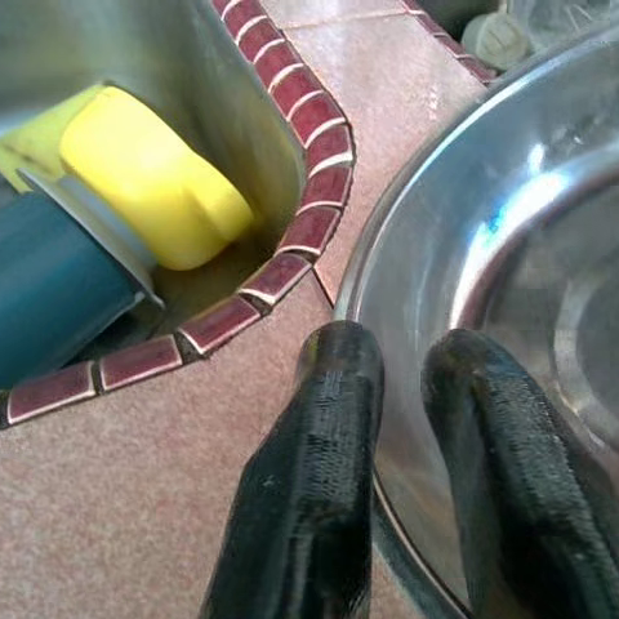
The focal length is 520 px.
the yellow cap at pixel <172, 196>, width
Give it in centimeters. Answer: 4.9 cm
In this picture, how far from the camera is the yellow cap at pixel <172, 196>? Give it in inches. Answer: 10.1 in
